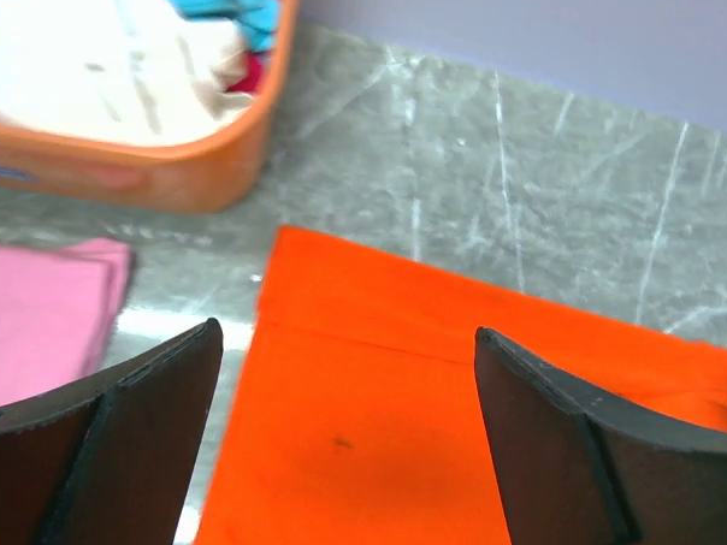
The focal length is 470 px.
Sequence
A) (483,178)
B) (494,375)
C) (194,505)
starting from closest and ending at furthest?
(494,375)
(194,505)
(483,178)

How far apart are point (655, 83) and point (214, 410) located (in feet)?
1.828

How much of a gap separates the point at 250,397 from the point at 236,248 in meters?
0.132

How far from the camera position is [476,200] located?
1.572ft

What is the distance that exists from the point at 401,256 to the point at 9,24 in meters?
0.329

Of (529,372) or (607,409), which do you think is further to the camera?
(529,372)

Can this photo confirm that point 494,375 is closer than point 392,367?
Yes

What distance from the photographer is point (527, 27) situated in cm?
46.4

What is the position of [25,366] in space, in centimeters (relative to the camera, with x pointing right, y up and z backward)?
(-25.6, -7.1, -35.3)

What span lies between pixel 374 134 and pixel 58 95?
27.3cm

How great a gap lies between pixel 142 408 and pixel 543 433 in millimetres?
82

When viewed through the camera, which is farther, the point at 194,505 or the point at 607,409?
the point at 194,505

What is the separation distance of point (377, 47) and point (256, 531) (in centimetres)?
47.3

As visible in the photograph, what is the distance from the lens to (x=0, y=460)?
0.198 ft

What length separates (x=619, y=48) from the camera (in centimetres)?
47.2

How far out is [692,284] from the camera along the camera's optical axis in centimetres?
50.5

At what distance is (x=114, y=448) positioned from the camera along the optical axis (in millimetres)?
87

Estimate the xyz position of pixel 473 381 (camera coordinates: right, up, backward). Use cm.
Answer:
(10.2, -10.2, -43.4)

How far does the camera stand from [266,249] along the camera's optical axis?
0.430 metres

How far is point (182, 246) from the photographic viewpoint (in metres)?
0.417

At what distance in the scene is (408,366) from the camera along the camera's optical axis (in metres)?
0.426

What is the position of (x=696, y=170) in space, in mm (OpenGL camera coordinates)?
(385, 118, -539)

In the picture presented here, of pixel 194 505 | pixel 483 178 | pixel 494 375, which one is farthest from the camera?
pixel 483 178
